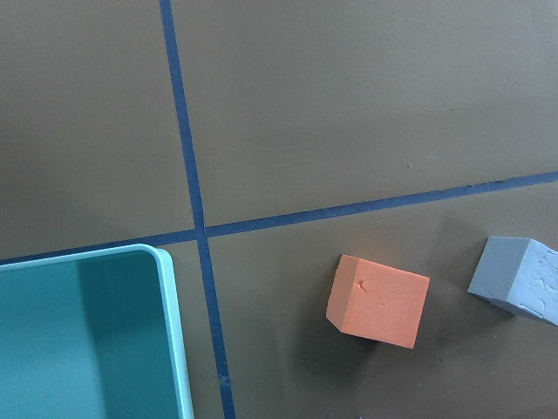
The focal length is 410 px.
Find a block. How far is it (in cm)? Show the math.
Location: (377, 300)
Edge pixels: (332, 290), (421, 313)
Size in pixels = sqrt((421 - 332)**2 + (313 - 290)**2) = 92 px
Actual size ~ 7.8 cm
Distance from the camera = focal length * actual size / size in pixels = 410 * 7.8 / 92 = 34.8 cm
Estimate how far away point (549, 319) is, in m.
0.34
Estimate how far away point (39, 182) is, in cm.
35.2
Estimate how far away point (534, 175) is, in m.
0.41
